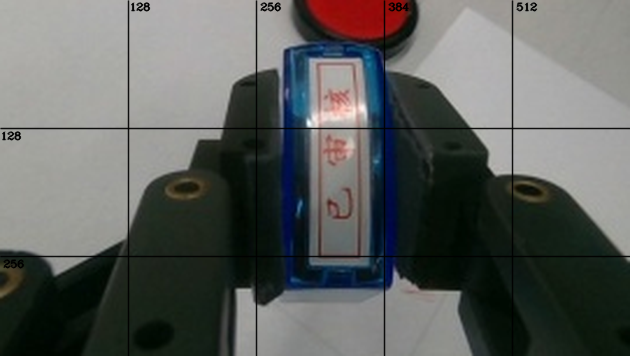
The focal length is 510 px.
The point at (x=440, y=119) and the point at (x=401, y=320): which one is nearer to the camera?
the point at (x=440, y=119)
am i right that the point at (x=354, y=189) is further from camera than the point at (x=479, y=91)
nope
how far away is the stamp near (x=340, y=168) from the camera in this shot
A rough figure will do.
around 89 mm
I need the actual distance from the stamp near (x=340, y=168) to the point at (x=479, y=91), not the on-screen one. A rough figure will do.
around 203 mm
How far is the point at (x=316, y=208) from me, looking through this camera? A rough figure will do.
around 89 mm
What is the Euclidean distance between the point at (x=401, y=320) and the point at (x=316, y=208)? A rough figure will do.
around 135 mm
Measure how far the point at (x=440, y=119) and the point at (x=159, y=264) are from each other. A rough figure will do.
around 58 mm
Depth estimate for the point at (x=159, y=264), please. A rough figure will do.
around 63 mm
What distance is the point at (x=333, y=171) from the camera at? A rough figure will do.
around 89 mm
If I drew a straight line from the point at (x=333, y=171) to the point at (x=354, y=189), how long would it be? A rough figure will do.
around 5 mm
